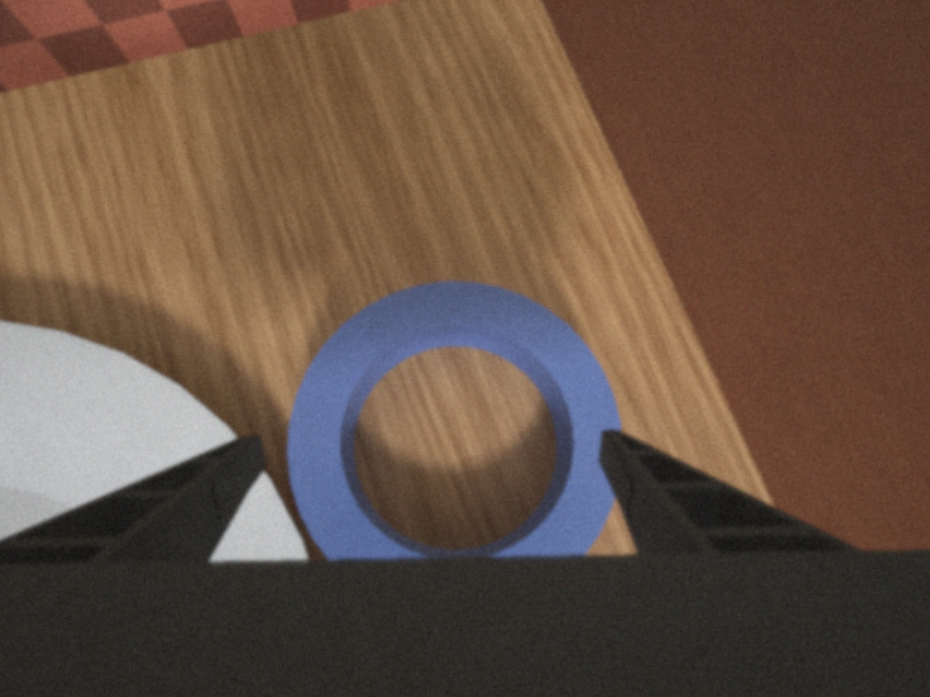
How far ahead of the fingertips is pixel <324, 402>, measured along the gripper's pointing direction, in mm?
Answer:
Roughly 39 mm.
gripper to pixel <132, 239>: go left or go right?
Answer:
Left.
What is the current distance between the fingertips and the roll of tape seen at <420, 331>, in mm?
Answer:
Roughly 56 mm.
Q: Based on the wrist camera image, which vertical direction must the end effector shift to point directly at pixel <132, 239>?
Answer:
Up.
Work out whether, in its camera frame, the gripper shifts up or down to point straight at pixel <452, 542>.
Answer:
Down.
